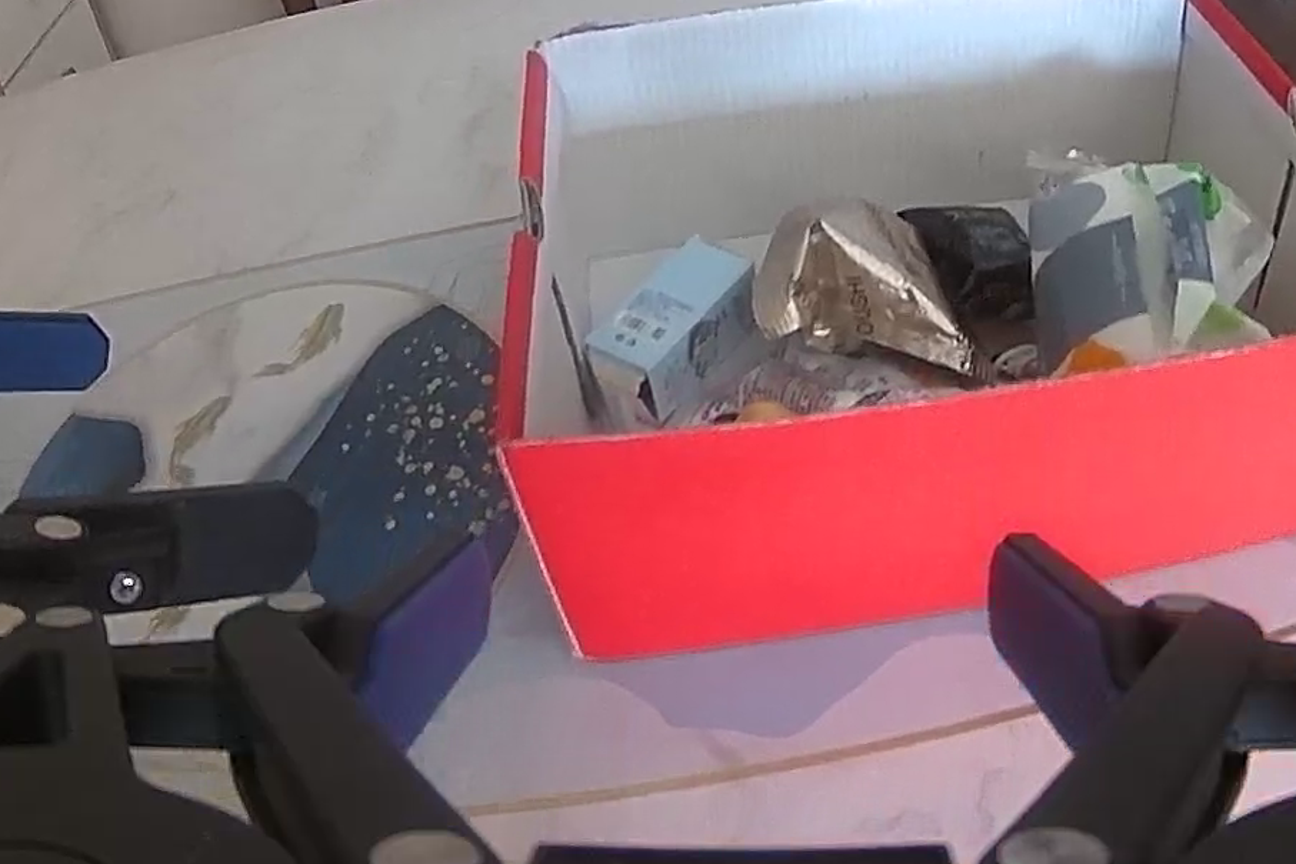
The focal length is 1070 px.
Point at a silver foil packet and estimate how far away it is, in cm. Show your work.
Pixel: (853, 286)
Opposite edges: (759, 262), (944, 293)
Span in pixels = √((944 − 759)² + (293 − 262)²) = 188 px
Real span ≈ 6.7 cm
Depth = focal length × real span ÷ span in pixels = 1070 × 6.7 ÷ 188 = 38.1 cm
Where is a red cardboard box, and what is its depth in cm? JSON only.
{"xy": [952, 486], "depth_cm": 27.6}
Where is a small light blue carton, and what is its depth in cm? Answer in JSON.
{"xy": [668, 329], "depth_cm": 38.6}
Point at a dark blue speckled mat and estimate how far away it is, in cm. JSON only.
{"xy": [395, 430], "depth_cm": 40.7}
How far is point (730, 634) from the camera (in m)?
0.320
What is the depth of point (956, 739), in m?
0.295
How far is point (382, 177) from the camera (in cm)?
54.3
